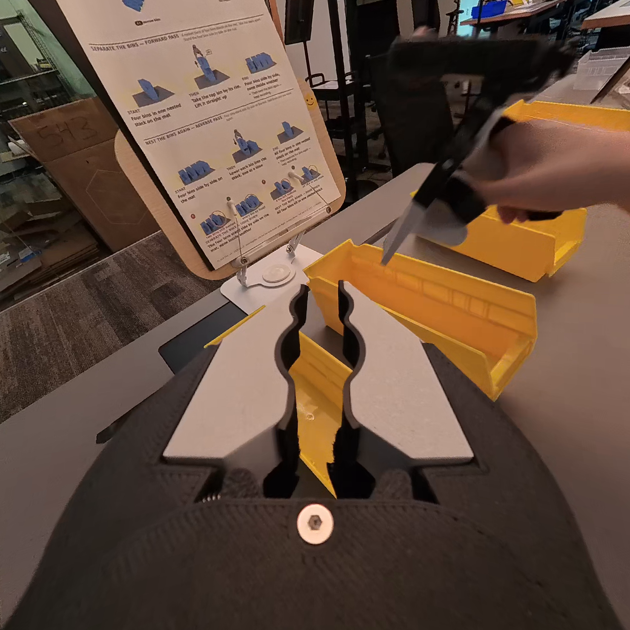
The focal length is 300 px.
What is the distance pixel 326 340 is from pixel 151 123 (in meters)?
0.397

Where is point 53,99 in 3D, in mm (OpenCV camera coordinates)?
(-4001, -3318, 4791)

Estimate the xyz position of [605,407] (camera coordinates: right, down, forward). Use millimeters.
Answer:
(362, 115, 365)

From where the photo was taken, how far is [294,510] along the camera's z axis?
52 millimetres

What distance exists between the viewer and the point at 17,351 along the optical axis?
187.0cm

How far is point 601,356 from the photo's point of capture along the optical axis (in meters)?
0.411

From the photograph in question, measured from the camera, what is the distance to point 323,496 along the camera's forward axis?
14.13 inches

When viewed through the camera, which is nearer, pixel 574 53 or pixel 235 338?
pixel 235 338

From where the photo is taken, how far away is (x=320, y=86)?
7.686 ft

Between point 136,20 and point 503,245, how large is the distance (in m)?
0.623

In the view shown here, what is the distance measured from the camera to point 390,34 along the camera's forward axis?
2630 mm

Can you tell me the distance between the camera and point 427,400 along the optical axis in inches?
2.96

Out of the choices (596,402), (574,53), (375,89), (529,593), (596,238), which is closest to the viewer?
(529,593)

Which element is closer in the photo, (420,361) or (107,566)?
(107,566)

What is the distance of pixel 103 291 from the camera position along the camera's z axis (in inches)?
85.26

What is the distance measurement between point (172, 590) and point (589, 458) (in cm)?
45.6

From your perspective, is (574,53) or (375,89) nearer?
(574,53)

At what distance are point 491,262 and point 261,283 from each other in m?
0.463

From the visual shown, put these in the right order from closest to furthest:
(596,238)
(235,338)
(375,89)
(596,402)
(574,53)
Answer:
(235,338), (574,53), (596,402), (596,238), (375,89)

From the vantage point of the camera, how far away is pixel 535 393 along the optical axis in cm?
39.4

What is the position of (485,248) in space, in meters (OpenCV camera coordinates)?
(0.325, -0.127, 0.562)

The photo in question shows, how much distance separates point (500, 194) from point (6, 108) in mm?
7070

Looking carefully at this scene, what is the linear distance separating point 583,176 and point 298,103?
45.4 cm
